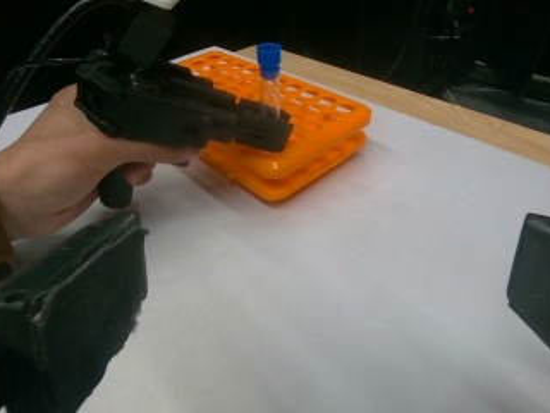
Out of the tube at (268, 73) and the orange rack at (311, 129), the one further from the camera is the orange rack.
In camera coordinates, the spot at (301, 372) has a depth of 21 centimeters.
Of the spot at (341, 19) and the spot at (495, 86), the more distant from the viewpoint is the spot at (495, 86).
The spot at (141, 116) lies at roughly 23 centimeters from the camera.
